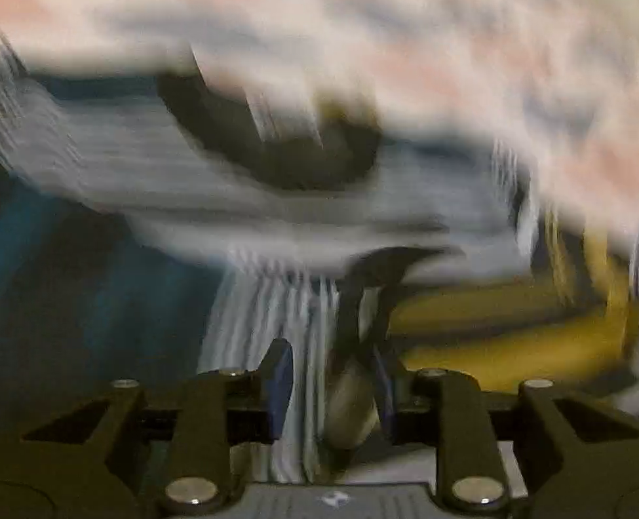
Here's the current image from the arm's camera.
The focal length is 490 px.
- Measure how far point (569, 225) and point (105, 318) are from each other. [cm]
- Just about 41.9 cm.
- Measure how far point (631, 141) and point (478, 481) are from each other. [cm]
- Just about 66.4 cm.
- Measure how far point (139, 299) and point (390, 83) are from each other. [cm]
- Just about 36.2 cm.
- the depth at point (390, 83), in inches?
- 18.7 in, roughly.
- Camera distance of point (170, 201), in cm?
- Estimated at 25.3 cm.
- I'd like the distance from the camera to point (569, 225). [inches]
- 17.2 in.
